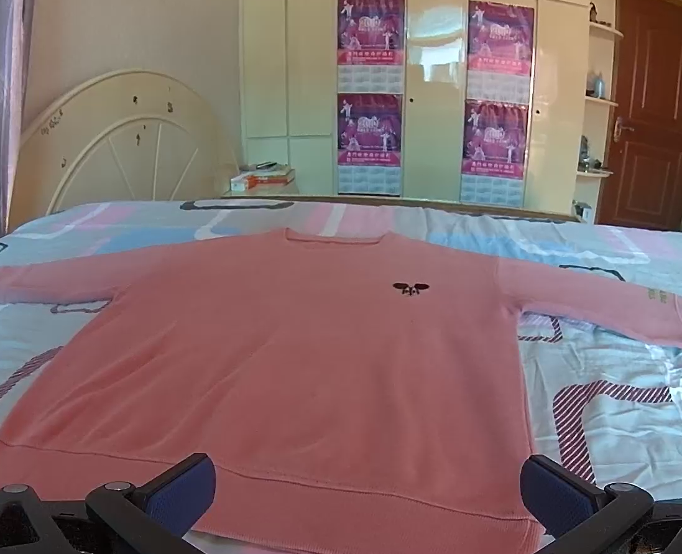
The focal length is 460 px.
What is the true 3D distance from the spot at <260, 49> to the spot at <424, 176> (meters)? Answer in a sentence.
I'd say 1.31m.
Point to a brown door, then give the depth in meters.
<656, 115>, 2.71m
Looking at this photo, what's the depth of the spot at <472, 409> (meters)? Tell me briefly.
About 0.38m.
